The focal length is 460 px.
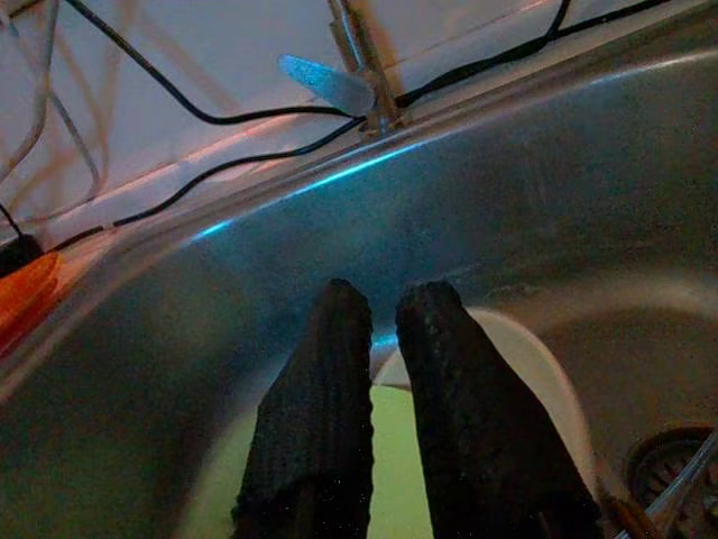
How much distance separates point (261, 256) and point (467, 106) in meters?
0.199

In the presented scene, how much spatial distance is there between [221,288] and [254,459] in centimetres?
32.5

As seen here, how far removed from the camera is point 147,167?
17.76 inches

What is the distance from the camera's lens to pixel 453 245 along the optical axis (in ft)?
1.165

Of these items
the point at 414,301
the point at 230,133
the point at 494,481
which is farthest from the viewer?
the point at 230,133

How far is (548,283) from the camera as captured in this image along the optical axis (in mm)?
360

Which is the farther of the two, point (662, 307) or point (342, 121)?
point (342, 121)

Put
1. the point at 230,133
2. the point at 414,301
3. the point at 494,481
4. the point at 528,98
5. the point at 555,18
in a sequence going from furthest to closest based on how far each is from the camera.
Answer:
1. the point at 230,133
2. the point at 555,18
3. the point at 528,98
4. the point at 414,301
5. the point at 494,481

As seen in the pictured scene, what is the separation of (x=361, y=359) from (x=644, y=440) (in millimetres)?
294

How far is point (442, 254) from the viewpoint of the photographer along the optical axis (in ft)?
1.180

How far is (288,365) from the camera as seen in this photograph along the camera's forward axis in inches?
2.94

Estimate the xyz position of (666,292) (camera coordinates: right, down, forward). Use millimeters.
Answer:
(223, 21, 320)

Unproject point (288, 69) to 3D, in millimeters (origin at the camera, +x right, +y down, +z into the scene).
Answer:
(-51, -138, 315)

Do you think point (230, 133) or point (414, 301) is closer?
point (414, 301)

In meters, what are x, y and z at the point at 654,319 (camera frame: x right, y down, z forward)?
(0.215, 0.041, 0.322)

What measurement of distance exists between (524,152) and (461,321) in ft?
0.874

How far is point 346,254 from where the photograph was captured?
0.365 metres

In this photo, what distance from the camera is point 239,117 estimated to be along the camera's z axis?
0.370 metres

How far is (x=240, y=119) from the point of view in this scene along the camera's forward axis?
37.1cm

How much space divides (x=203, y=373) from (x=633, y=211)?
35.3cm

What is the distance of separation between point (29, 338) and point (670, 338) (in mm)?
446

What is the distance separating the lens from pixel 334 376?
69mm
